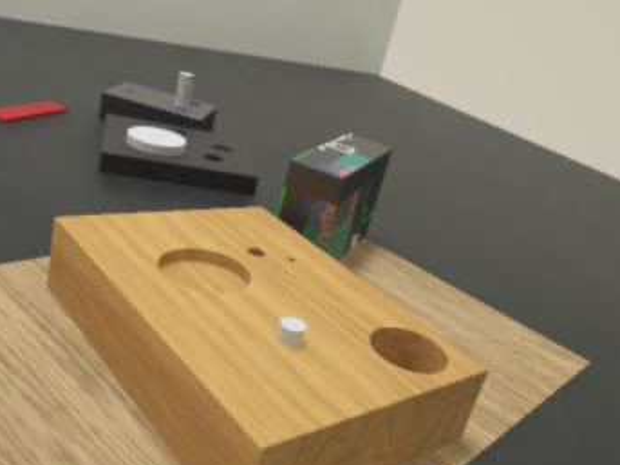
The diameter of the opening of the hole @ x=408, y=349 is 1.5 in.
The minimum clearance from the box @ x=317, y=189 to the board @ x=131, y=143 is 2.6 in.
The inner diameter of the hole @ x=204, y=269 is 1.9 in.
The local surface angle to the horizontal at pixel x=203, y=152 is 4 degrees.
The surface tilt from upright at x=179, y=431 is 0 degrees.
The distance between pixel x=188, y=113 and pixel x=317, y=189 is 11.5 in.
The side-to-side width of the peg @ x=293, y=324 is 0.5 in.
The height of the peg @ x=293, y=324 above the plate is 0.3 in.
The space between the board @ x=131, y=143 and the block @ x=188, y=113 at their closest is 0.3 in.
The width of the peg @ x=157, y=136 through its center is 1.9 in.
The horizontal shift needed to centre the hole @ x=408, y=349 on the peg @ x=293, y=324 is 2.3 in.
